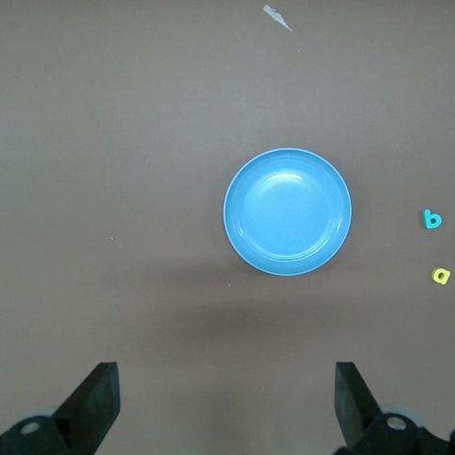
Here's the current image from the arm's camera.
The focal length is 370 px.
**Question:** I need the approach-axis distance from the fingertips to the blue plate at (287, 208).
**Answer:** ~0.424m.

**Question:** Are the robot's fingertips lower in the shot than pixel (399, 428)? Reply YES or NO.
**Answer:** NO.

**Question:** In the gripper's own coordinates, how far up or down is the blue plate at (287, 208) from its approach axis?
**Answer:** 0.063m up.

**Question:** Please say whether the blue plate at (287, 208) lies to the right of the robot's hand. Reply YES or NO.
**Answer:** YES.

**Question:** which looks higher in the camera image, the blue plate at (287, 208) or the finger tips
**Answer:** The blue plate at (287, 208).

